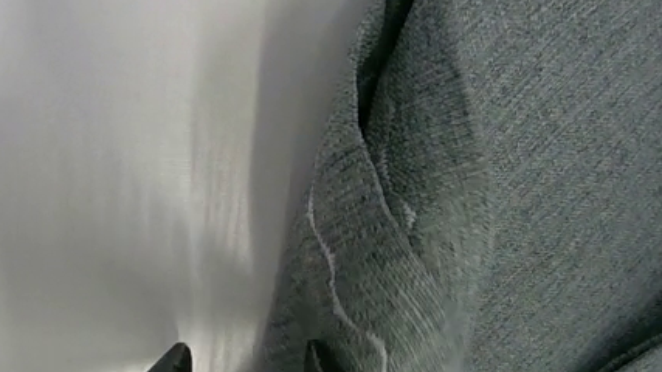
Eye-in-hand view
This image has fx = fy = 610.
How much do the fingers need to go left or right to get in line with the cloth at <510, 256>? 0.081 metres right
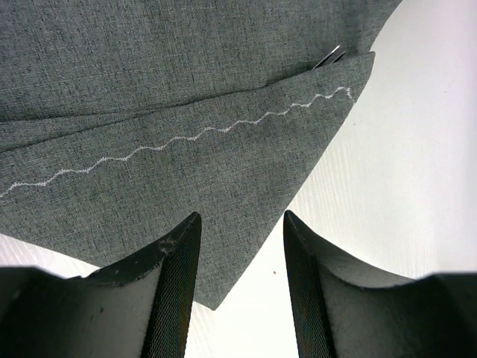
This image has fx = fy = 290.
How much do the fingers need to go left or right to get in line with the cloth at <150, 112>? 0.058 metres left
